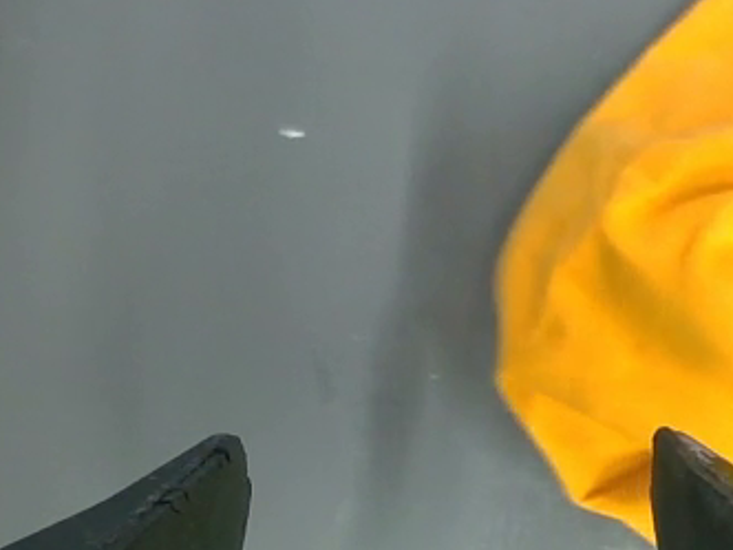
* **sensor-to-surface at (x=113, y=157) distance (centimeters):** 21.5
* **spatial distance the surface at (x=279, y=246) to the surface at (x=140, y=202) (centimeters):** 3.5
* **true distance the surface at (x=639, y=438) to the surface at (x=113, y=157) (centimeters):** 13.8
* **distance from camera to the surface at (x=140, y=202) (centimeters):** 21.5
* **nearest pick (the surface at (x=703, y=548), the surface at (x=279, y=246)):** surface at (x=703, y=548)
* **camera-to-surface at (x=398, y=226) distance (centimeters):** 21.8
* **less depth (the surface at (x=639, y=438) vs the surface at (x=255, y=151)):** surface at (x=639, y=438)
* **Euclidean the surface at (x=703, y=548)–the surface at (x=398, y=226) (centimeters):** 12.4
